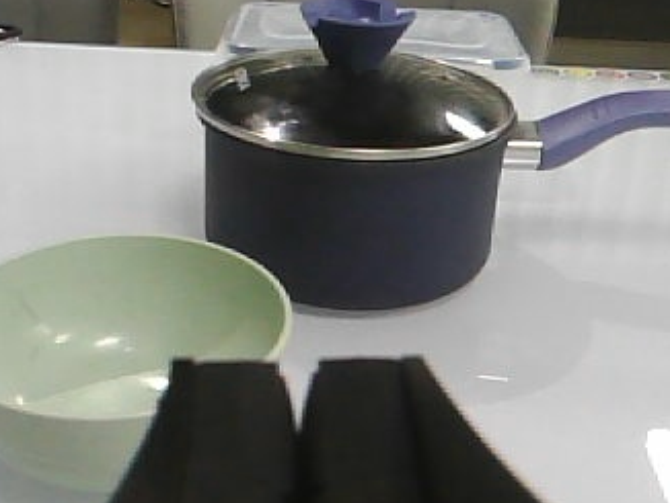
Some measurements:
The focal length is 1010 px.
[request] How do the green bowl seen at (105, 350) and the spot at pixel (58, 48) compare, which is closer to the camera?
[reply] The green bowl seen at (105, 350).
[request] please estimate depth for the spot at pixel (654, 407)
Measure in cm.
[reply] 46.6 cm.
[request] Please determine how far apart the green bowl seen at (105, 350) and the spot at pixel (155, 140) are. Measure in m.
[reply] 0.265 m.
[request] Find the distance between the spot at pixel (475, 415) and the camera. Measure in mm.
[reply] 451 mm.
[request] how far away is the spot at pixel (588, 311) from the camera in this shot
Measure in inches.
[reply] 21.1 in.
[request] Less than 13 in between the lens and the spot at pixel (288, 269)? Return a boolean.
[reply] False
